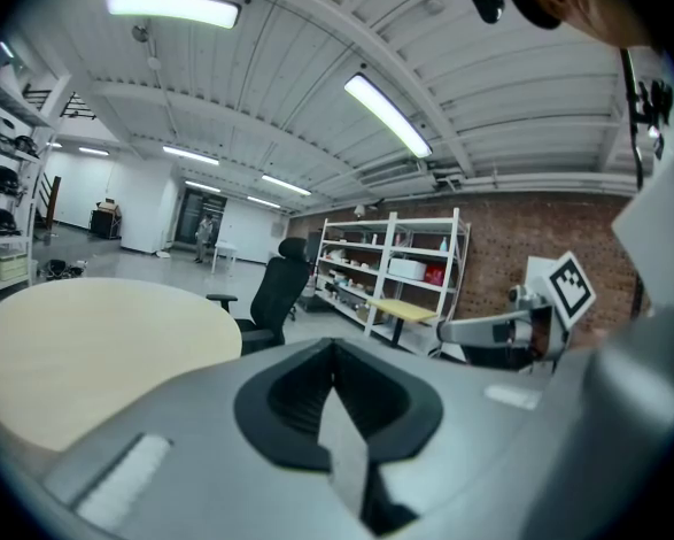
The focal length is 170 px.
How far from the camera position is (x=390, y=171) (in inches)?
92.65

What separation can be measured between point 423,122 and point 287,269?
209.9cm

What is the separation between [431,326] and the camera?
2319 millimetres

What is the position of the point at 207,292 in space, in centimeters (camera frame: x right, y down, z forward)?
(-214.6, 40.8, 242.6)

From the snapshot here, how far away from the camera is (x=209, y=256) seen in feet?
15.54

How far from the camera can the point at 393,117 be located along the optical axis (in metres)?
1.12

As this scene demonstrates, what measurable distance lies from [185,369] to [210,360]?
7.6 cm

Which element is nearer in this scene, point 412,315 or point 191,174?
point 412,315

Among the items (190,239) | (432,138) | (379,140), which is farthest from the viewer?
(190,239)

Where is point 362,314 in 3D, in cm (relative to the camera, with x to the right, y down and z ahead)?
(39.4, 69.0, 264.0)

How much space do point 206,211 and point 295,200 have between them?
2.87 metres

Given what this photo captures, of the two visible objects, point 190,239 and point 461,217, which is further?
point 190,239

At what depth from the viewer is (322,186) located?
12.852ft

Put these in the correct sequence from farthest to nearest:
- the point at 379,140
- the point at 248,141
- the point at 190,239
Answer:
the point at 190,239, the point at 248,141, the point at 379,140

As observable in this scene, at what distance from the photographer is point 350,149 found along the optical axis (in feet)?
7.48

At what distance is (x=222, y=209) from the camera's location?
176.28 inches

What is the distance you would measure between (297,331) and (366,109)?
2.77 metres

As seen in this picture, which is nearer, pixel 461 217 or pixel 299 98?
pixel 299 98

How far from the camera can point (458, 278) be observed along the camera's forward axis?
2046mm

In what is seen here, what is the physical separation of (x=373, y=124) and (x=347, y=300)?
121.63 inches

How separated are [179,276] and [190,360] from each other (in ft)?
11.42

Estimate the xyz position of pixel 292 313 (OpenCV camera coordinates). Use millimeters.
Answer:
(-664, 652, 2494)

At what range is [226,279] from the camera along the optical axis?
11.113 feet
